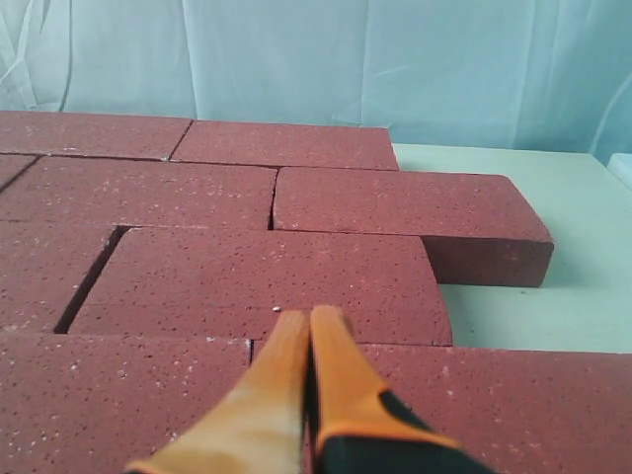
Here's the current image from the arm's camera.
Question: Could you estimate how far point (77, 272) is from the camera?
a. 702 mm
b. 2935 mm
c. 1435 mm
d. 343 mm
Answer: d.

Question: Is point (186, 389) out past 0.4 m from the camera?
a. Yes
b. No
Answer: b.

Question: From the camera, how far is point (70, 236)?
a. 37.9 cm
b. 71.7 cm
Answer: a.

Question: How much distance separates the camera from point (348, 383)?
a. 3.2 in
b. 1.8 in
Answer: a.

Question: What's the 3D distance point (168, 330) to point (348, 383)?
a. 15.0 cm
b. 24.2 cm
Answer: b.

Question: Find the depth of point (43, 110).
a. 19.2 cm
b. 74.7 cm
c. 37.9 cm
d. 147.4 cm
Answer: b.

